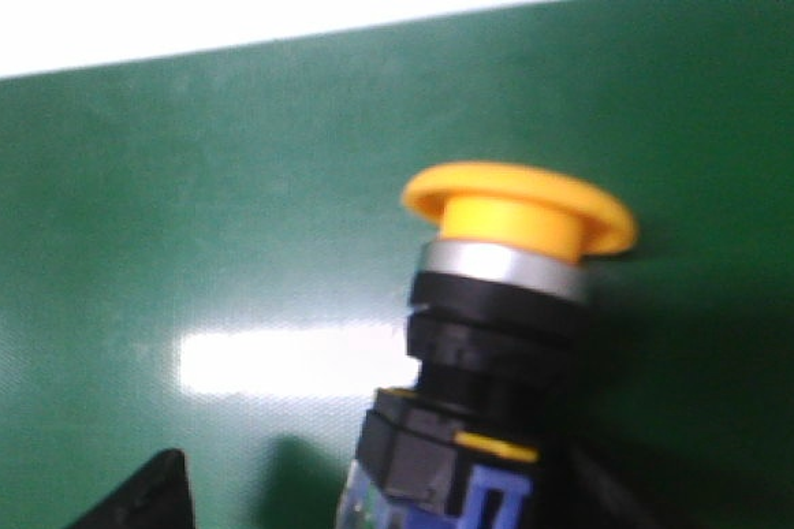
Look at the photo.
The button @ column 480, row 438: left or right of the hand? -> The button @ column 480, row 438? right.
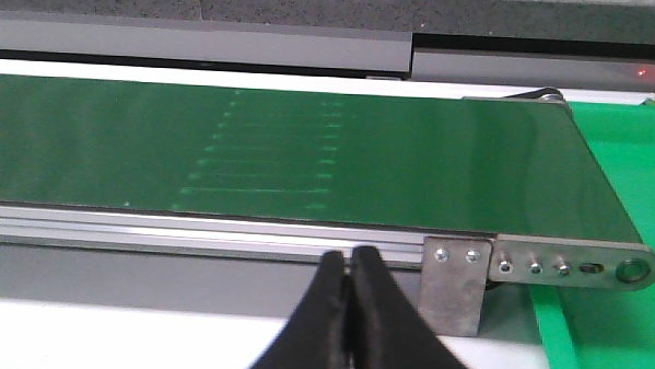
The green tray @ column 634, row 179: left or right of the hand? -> The green tray @ column 634, row 179? right.
